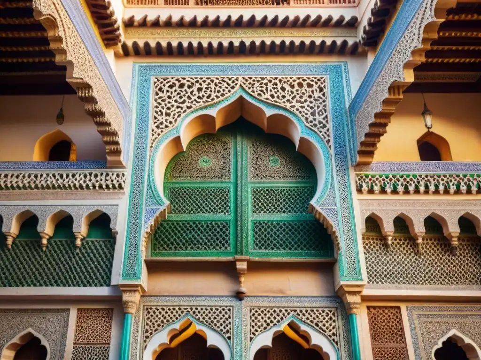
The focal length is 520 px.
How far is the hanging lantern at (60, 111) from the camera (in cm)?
595.3
